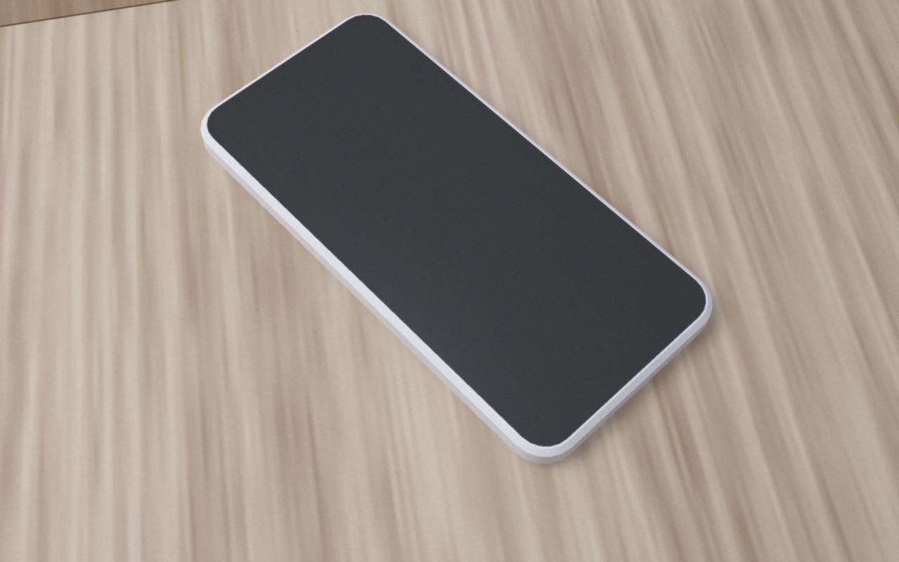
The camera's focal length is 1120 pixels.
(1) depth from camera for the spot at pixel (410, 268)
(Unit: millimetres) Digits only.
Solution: 304
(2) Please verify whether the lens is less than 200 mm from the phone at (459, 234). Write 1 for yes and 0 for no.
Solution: 0
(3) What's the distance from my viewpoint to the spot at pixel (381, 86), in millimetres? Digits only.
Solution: 336
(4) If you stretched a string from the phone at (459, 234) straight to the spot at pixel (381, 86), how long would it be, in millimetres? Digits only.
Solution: 57
